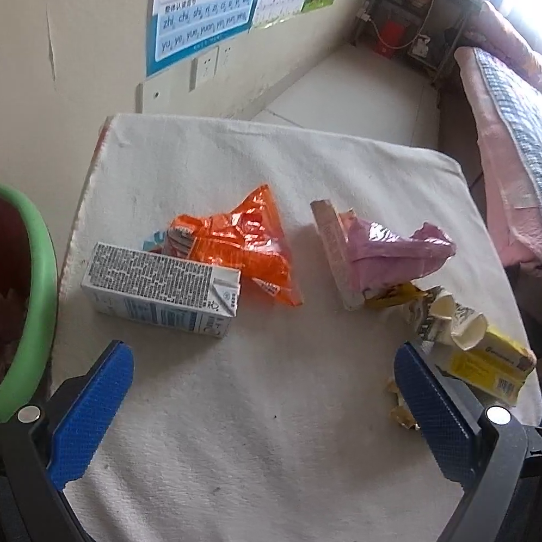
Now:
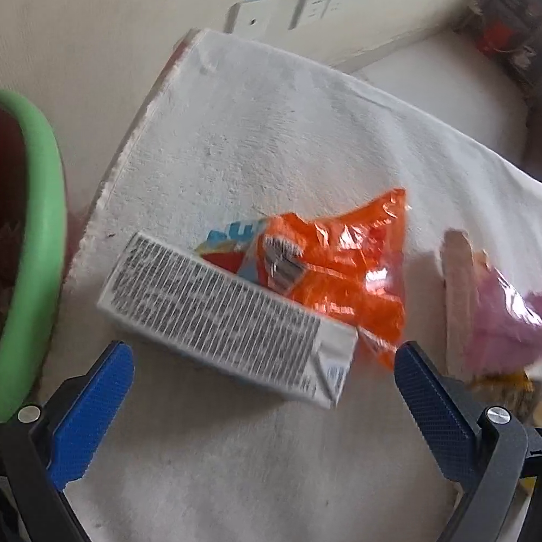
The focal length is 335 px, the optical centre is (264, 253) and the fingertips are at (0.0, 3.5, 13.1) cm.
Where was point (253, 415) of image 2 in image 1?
[197, 355]
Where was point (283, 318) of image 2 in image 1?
[188, 270]
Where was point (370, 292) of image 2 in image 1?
[250, 251]
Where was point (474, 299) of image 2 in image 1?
[344, 242]
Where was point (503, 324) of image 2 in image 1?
[369, 249]
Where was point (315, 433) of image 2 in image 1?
[248, 361]
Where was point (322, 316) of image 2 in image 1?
[214, 265]
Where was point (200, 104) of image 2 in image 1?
[124, 168]
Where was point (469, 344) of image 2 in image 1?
[350, 274]
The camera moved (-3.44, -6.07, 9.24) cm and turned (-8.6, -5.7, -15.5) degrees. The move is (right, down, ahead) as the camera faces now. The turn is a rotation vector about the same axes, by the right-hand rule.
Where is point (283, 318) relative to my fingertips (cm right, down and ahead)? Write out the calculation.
In image 1: (188, 270)
Lens distortion: small
Without the rotation = (188, 270) rotated by (8.6, 5.7, 15.5) degrees = (227, 204)
Disparity in y = 204 - 318 = -114 px
Pixels from centre = 204 - 253 = -49 px
Depth = (focal length * move down - pixels from centre * move ahead) / disparity = (335 * (-6.07) - (-49) * 9.24) / (-114) = (-2033.45 - (-452.76)) / (-114) = -1580.69 / (-114) = 13.9 cm
Right of the camera = (x - centre x) * depth / focal length = (283 - 264) * 13.9 / 335 = 0.8 cm
Down from the camera = (y - centre y) * depth / focal length = (318 - 253) * 13.9 / 335 = 2.7 cm
From the fingertips = (right, down, depth) - fingertips = (0.8, 2.7, 13.9) - (0.0, 3.5, 13.1) = (0.8, -0.8, 0.8) cm
Between the fingers? maybe
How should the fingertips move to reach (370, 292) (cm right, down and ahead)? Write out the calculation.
In image 1: (250, 251)
Lens distortion: small
Without the rotation = (250, 251) rotated by (8.6, 5.7, 15.5) degrees = (291, 202)
Disparity in y = 202 - 292 = -90 px
Pixels from centre = 202 - 253 = -51 px
Depth = (focal length * move down - pixels from centre * move ahead) / disparity = (335 * (-6.07) - (-51) * 9.24) / (-90) = (-2033.45 - (-471.24)) / (-90) = -1562.21 / (-90) = 17.4 cm
Right of the camera: about 5.7 cm
Down from the camera: about 2.1 cm
From the fingertips = (right, down, depth) - fingertips = (5.7, 2.1, 17.4) - (0.0, 3.5, 13.1) = (5.7, -1.4, 4.3) cm
Between the fingers? no
